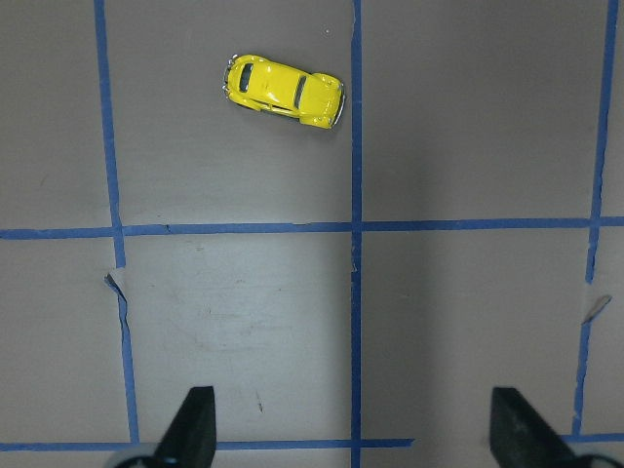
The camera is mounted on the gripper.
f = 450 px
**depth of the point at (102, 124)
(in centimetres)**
43.9 centimetres

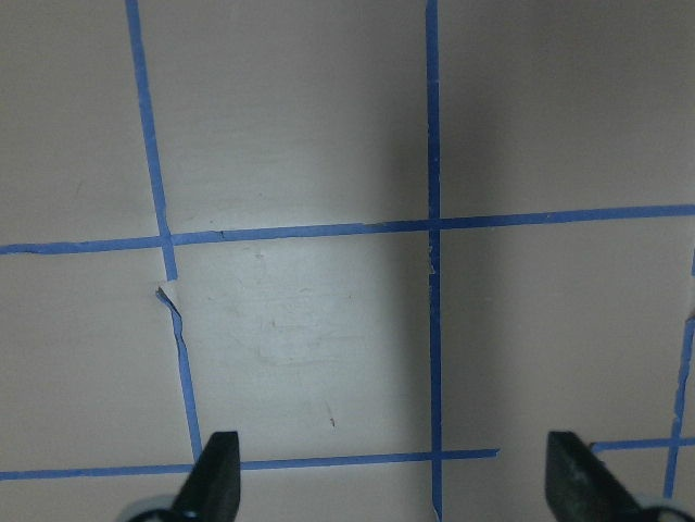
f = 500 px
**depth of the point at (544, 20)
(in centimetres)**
40.8 centimetres

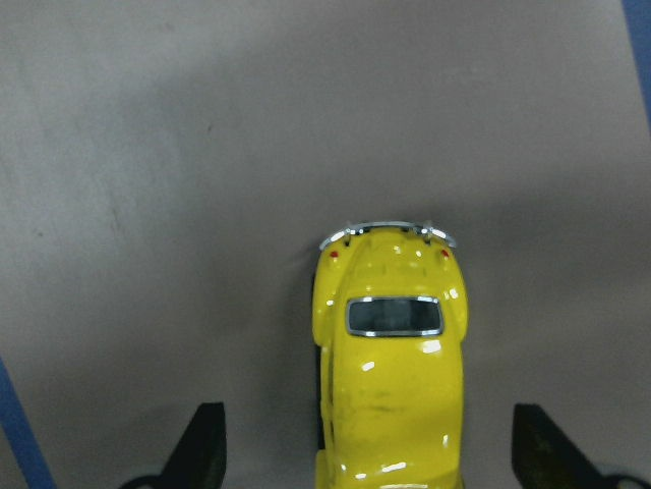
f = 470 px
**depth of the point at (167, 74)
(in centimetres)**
15.0 centimetres

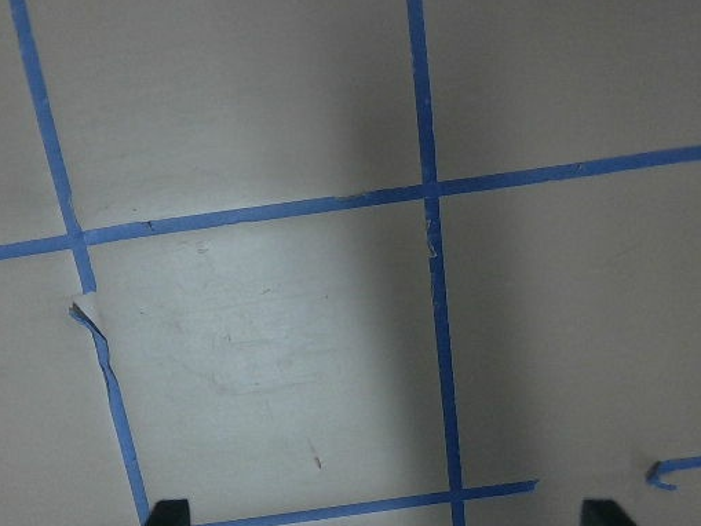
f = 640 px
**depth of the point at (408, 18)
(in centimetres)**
40.5 centimetres

